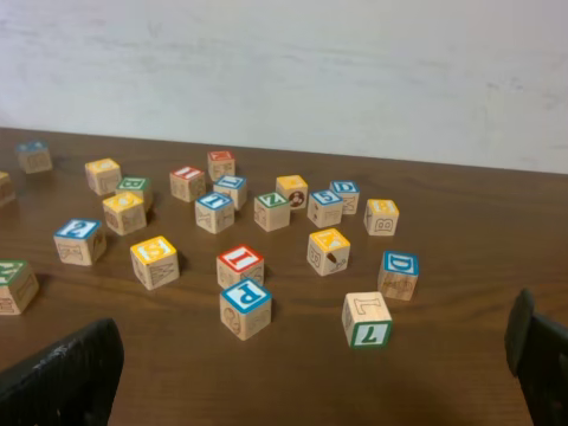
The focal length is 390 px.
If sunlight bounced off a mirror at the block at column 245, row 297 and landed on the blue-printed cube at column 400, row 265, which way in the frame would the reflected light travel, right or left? Right
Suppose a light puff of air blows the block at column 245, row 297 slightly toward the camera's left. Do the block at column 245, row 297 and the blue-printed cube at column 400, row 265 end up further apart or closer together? Further apart
